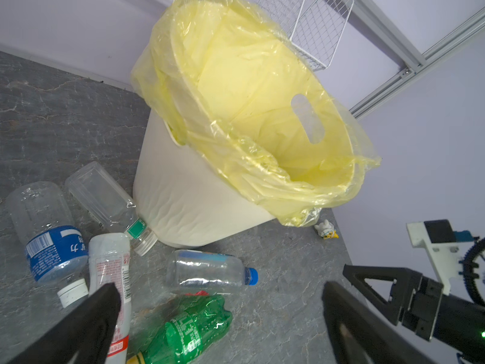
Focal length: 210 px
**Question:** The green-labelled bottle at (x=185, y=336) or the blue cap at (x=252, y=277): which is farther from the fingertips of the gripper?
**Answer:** The blue cap.

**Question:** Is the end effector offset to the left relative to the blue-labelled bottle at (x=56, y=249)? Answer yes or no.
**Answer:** No.

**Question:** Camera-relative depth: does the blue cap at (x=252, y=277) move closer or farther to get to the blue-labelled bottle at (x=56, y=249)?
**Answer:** Closer.

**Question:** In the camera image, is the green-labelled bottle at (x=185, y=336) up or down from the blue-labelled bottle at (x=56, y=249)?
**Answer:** Down.

